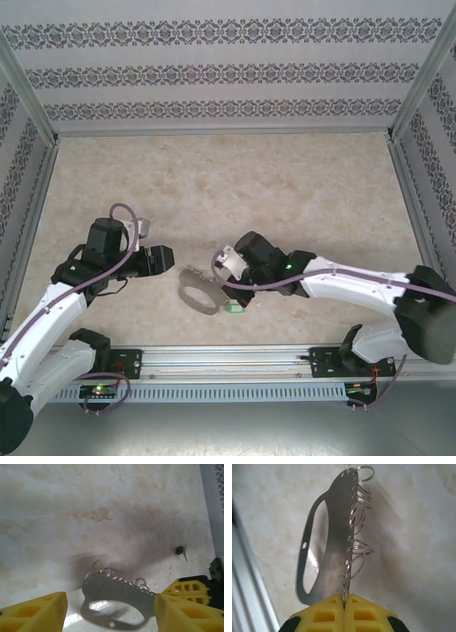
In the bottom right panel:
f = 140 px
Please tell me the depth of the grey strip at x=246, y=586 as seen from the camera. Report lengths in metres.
about 0.21 metres
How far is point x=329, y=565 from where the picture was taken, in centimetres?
about 12 centimetres
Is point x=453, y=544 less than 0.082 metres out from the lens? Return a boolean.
false
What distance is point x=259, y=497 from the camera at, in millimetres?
about 227 millimetres
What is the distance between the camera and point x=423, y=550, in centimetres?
about 15 centimetres
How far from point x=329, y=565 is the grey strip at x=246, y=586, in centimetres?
about 17 centimetres
